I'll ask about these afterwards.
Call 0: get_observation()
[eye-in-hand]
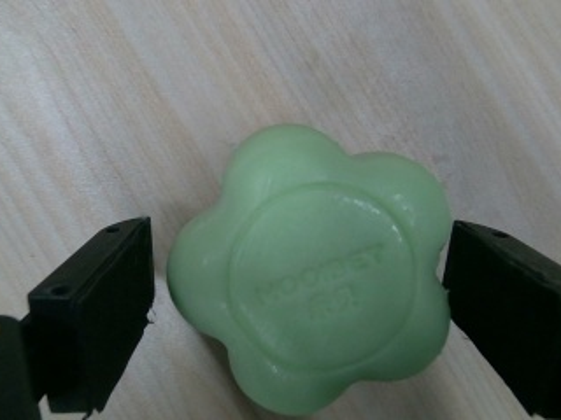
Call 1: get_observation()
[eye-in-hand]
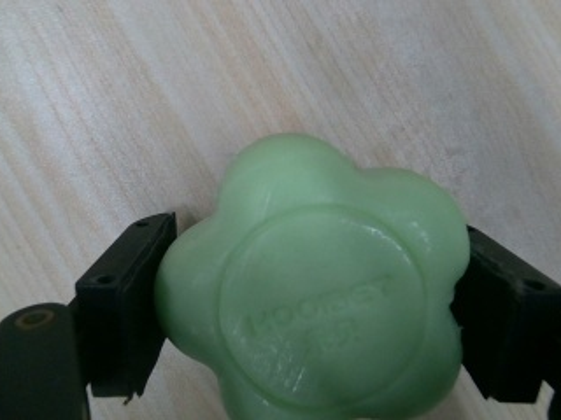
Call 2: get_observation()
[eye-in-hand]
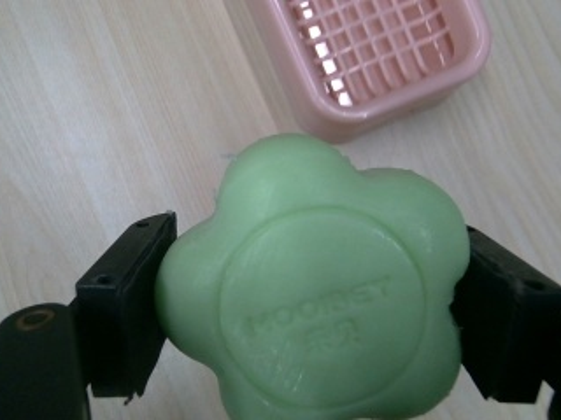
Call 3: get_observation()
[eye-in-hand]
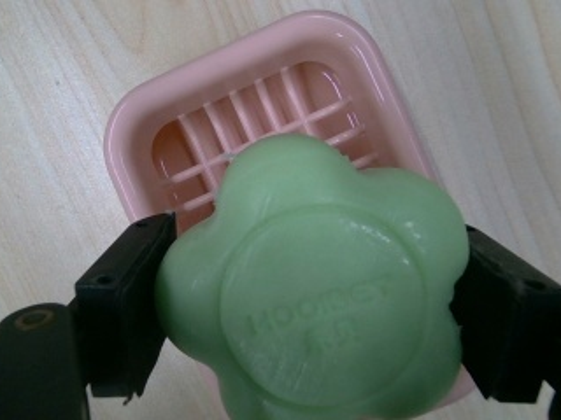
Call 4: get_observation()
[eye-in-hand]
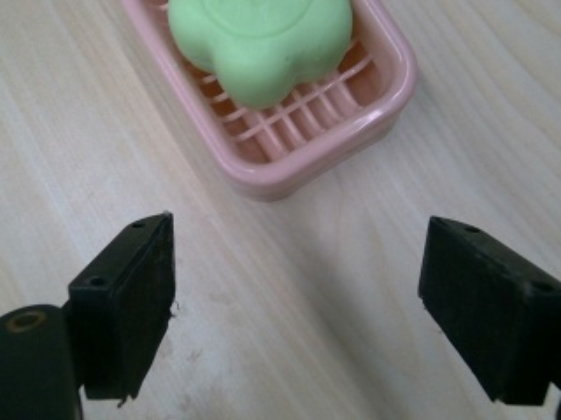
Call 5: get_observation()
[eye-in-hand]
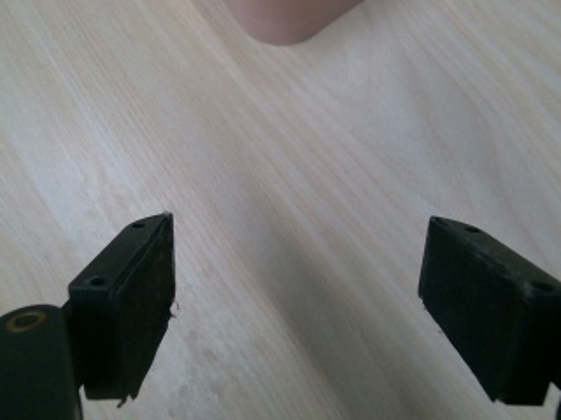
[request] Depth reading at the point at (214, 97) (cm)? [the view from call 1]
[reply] 10.0
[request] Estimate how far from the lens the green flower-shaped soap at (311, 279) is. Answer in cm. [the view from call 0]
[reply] 7.8
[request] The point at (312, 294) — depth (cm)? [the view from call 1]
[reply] 6.6
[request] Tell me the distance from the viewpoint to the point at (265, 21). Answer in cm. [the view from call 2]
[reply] 17.5
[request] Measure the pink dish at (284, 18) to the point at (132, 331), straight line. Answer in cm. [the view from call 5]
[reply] 11.8
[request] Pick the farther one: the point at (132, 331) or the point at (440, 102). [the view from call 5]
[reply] point at (440, 102)
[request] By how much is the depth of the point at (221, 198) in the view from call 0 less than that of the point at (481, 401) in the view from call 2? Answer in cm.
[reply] 11.1
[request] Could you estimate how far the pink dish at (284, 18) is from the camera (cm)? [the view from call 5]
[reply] 13.7
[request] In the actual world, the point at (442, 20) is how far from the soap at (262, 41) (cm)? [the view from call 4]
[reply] 10.2
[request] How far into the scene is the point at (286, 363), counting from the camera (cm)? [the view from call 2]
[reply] 6.8
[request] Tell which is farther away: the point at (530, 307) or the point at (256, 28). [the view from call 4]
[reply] point at (256, 28)
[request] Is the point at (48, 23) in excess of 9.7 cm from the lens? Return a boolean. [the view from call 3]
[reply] true
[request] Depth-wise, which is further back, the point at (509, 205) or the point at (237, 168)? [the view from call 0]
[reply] point at (509, 205)
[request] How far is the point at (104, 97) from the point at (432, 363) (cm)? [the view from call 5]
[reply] 16.4
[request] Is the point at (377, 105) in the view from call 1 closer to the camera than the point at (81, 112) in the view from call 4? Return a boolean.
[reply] true
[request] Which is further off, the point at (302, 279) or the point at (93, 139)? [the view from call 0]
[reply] point at (93, 139)
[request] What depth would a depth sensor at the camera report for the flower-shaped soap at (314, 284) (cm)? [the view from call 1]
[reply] 6.6
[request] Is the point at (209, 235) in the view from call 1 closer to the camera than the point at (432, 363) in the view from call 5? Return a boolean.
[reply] true
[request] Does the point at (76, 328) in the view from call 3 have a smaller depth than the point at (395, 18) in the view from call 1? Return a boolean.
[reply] true
